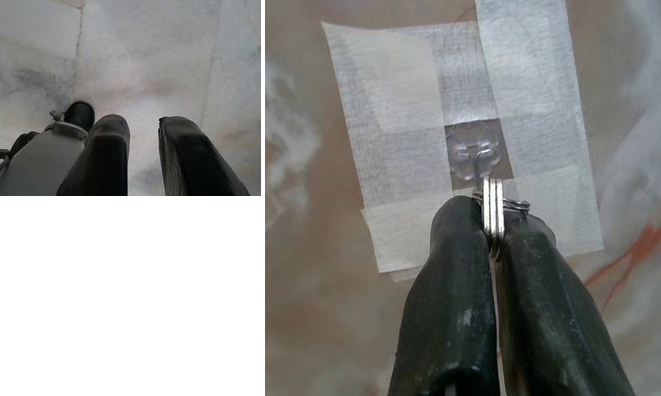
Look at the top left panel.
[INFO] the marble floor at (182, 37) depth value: 629 millimeters
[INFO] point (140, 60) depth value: 625 millimeters
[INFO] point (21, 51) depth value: 595 millimeters
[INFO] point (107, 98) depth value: 628 millimeters
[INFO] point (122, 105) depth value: 631 millimeters
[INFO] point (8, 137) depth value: 614 millimeters
